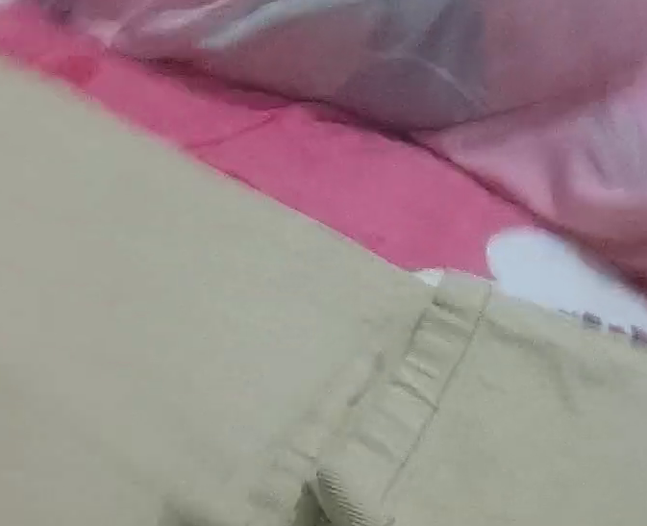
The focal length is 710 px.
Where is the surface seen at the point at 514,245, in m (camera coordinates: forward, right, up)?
(0.383, 0.102, 0.011)

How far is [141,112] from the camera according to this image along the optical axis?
404 mm

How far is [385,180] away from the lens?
0.408m

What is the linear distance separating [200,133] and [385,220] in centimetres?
11.7

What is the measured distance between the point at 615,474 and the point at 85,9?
45.4cm

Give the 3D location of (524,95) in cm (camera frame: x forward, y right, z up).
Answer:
(41.4, 11.6, 10.3)

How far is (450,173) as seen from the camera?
43.7 centimetres

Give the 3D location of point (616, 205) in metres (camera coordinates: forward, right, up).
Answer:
(0.375, 0.159, 0.036)

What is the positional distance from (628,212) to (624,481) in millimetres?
242

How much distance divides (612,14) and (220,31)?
23.2 centimetres

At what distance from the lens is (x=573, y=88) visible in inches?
16.10

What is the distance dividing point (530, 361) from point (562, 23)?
0.277 meters

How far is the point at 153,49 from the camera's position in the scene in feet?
1.418

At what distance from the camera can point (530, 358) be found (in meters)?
0.196

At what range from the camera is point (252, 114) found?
1.407ft

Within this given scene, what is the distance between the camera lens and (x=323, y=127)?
17.00 inches

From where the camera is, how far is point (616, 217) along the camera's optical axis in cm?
37.2
